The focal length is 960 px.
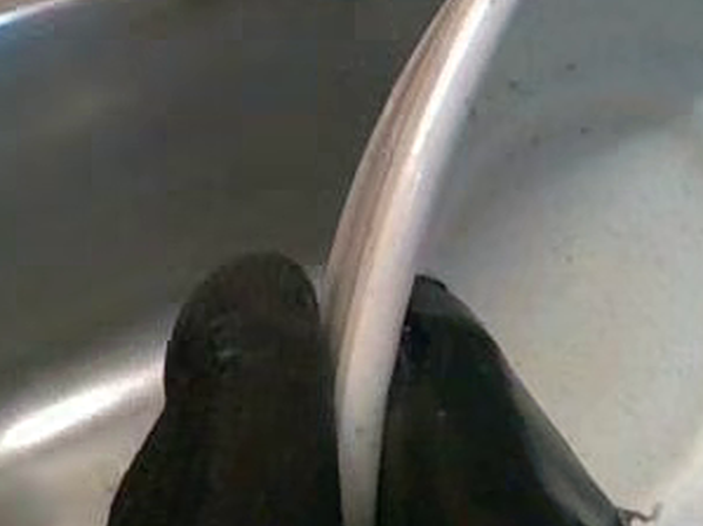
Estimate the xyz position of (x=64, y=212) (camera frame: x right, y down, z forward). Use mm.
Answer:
(-94, -16, 303)

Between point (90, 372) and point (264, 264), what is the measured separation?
0.880ft

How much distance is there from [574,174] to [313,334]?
0.065m

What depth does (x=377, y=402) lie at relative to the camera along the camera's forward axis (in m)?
0.072

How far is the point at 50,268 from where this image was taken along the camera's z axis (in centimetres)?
31.0

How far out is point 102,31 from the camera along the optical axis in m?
0.285

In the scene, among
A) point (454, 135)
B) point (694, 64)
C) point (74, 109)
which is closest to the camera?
point (454, 135)

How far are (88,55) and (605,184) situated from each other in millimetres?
198

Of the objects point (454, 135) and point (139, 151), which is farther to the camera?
point (139, 151)

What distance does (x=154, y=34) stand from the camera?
0.291m

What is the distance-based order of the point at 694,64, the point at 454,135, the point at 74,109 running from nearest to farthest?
the point at 454,135, the point at 694,64, the point at 74,109

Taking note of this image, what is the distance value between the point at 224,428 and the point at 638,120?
0.087 metres

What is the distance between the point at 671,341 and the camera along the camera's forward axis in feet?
0.486

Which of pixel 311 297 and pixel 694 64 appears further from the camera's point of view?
pixel 694 64

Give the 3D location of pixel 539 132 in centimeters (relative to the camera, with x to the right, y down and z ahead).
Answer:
(2.3, -1.6, 12.2)

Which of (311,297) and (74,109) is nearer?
(311,297)

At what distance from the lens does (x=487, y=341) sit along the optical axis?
74 millimetres

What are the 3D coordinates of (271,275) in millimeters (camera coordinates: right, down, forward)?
(-7, 1, 80)

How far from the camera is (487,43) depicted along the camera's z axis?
0.069 metres

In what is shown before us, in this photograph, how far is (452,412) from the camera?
68 mm

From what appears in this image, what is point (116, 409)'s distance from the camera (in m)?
0.336

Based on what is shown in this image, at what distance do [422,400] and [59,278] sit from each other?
0.265 m
